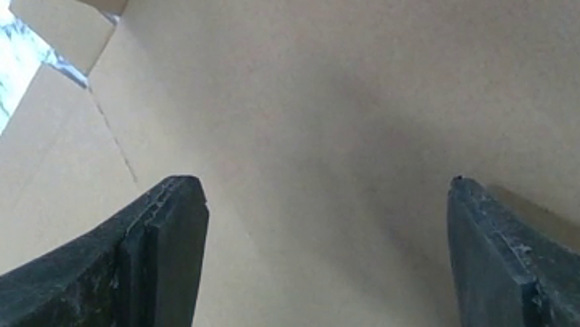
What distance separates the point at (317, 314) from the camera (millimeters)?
Approximately 188 mm.
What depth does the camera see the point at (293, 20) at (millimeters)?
Approximately 190 mm.
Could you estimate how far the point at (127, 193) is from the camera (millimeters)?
Approximately 251 mm.
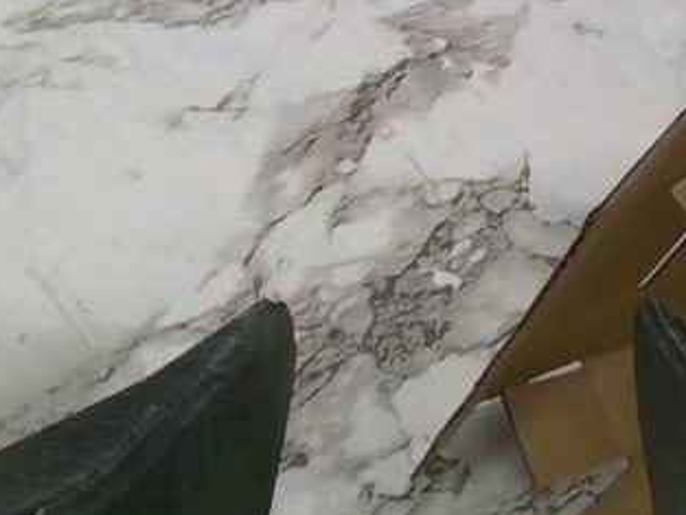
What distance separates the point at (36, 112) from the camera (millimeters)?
Approximately 287 mm.
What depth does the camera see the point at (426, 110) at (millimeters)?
Approximately 310 mm.
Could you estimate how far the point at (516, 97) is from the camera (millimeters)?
Approximately 319 mm.
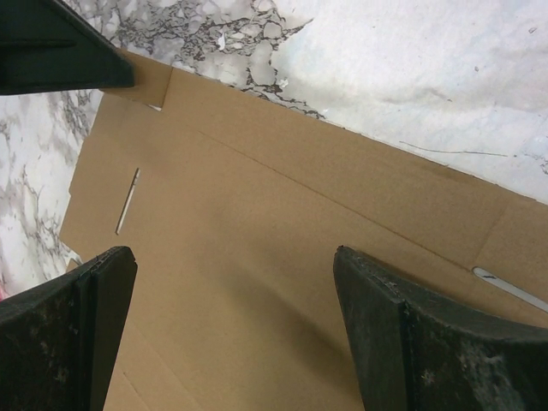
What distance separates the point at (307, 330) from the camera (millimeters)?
Approximately 161 mm.
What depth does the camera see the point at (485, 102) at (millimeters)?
Approximately 133 mm.
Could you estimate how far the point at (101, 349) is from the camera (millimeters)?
Approximately 111 mm.
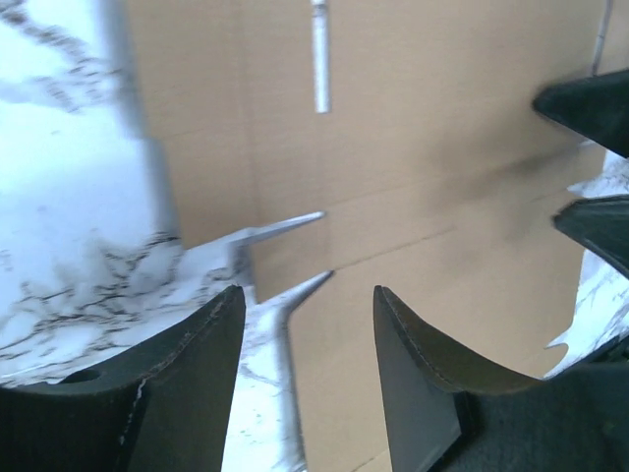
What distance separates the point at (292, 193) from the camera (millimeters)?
Approximately 172 mm.
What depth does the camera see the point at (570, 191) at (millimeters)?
Approximately 290 mm.
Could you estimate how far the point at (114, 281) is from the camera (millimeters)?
Approximately 147 mm.
